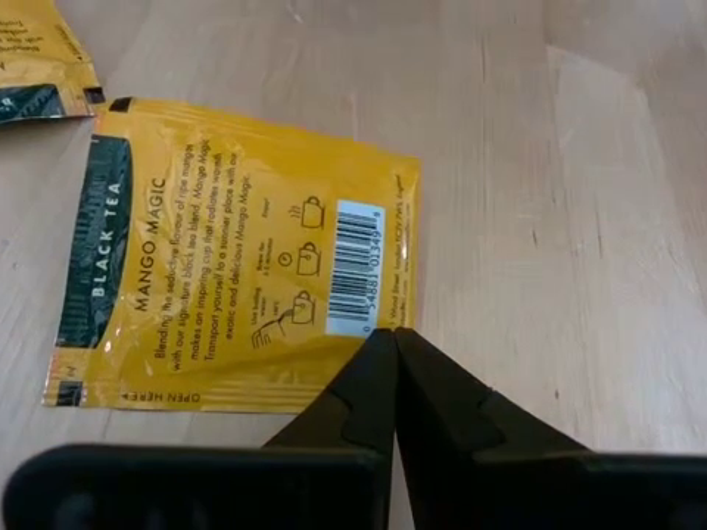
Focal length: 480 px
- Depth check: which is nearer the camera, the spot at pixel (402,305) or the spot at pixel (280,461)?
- The spot at pixel (280,461)
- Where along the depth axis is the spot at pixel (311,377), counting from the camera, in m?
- 0.092 metres
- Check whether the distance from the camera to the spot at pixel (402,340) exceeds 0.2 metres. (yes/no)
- No
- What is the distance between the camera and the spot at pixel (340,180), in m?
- 0.097 metres
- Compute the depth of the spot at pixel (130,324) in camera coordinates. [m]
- 0.081 metres
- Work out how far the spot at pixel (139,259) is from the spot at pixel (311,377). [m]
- 0.038 metres
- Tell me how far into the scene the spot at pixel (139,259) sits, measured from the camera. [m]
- 0.082 metres
